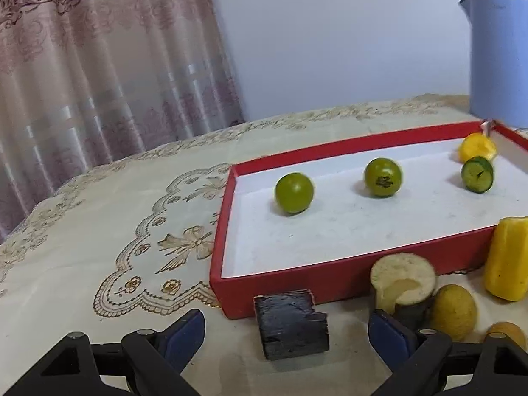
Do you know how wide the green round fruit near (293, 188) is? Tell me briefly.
Probably around 3.4 cm.
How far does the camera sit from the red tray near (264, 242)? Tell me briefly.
Estimated at 25.5 cm.
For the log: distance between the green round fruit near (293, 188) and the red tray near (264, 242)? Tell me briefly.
About 5.1 cm.
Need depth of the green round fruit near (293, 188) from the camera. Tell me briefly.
Somewhere near 26.5 cm.
